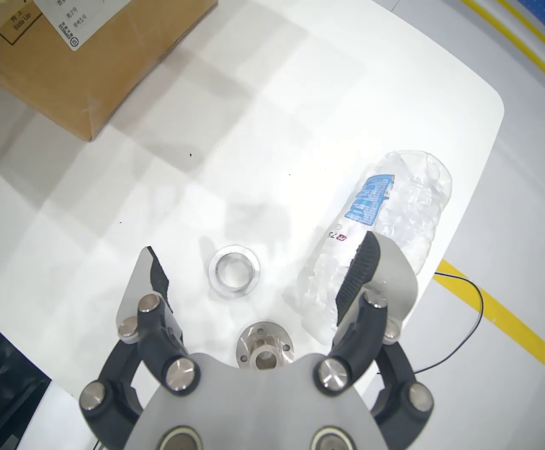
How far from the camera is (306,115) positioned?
0.223 m

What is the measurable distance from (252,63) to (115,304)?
0.295 m

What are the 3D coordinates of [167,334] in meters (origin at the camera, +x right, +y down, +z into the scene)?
(-0.034, 0.037, 0.071)

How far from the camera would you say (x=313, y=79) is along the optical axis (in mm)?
228

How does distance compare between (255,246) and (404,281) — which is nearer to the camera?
(404,281)

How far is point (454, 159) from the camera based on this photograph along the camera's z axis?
0.733 ft

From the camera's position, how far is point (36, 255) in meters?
0.199

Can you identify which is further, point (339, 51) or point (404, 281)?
point (339, 51)

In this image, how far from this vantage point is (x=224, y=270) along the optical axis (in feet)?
0.668

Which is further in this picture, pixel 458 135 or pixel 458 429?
pixel 458 429

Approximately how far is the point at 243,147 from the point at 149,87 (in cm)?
13.0

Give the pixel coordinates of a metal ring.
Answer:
(234, 270)

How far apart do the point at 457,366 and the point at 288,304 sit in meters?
1.015

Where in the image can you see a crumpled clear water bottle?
(383, 230)

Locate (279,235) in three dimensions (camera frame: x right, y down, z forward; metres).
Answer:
(0.013, 0.010, 0.209)

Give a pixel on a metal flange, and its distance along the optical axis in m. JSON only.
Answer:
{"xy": [265, 345], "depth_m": 0.181}

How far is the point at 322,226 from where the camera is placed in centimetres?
21.2

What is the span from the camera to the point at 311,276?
0.204 meters

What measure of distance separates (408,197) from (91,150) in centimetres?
31.0

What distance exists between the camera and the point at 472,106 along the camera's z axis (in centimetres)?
23.2
